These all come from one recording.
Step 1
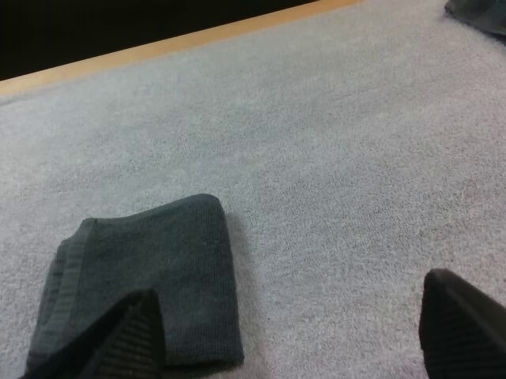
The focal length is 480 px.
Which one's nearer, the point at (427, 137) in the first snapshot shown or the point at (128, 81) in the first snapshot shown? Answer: The point at (427, 137) in the first snapshot shown
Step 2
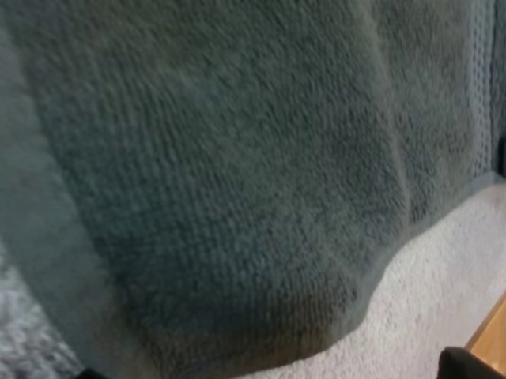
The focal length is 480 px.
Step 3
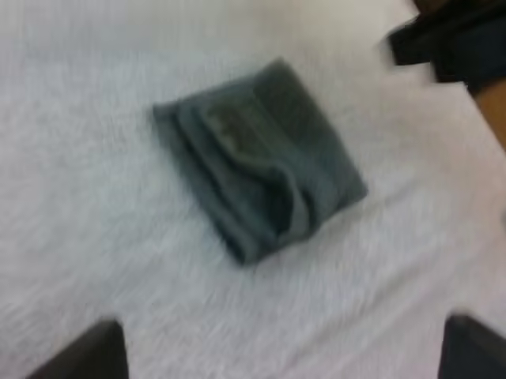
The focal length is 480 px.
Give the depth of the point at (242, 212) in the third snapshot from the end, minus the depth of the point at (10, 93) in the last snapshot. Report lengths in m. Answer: 0.091 metres
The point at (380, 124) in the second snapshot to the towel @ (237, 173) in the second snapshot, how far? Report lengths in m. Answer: 0.052 metres
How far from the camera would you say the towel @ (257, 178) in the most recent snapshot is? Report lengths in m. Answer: 0.386 metres
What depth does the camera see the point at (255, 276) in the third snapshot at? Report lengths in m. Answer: 0.363 metres
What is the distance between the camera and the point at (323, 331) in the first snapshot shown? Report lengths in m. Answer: 0.328 metres
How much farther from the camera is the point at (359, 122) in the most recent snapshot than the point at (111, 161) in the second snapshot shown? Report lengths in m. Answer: 0.397 metres
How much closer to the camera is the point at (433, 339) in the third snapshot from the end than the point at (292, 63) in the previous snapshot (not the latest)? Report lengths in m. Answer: 0.026 metres
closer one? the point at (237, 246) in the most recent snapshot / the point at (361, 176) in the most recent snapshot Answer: The point at (237, 246) in the most recent snapshot
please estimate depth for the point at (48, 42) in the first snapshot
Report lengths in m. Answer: 0.682 metres
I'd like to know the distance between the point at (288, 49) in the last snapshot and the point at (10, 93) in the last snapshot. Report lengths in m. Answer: 0.262 metres
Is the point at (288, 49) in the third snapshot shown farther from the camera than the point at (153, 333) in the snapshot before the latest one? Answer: Yes
